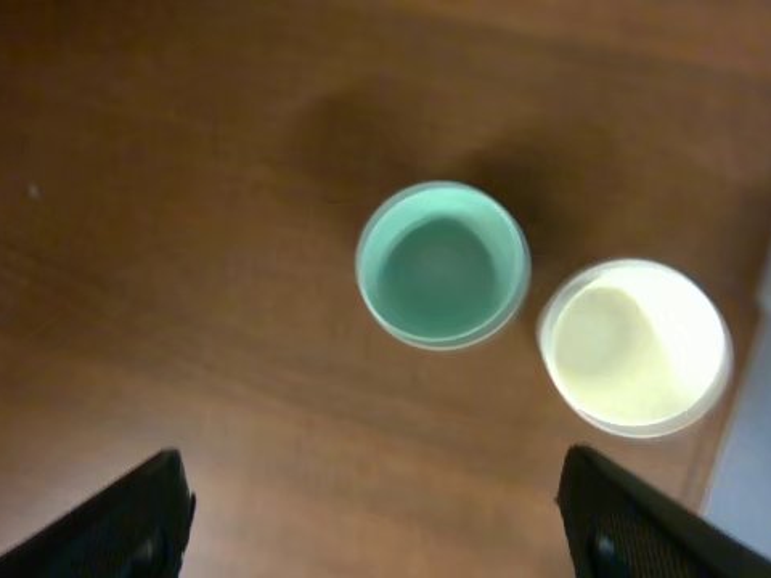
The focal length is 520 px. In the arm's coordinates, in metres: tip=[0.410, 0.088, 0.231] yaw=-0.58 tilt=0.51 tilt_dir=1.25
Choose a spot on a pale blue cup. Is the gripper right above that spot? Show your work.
Pale blue cup: at (440, 264)
Spot straight below the gripper: (432, 358)
Offset right in the image ≈ 0.005 m
Offset up in the image ≈ 0.060 m
Image right, in the arm's axes = (cos(yaw), sin(yaw)) = (cos(-0.58), sin(-0.58)) = (0.836, -0.548)
Image up, in the arm's axes = (-sin(yaw), cos(yaw)) = (0.548, 0.836)
Move = offset right · image right + offset up · image up = 0.005 · (0.836, -0.548) + 0.060 · (0.548, 0.836) = (0.037, 0.047) m
Target = tip + move = (0.410, 0.088) + (0.037, 0.047) = (0.447, 0.135) m
Distance to move = √(0.037² + 0.047²) = 0.060 m
Lined up (within 0.02 m)? 0.060 ≥ 0.02, so no
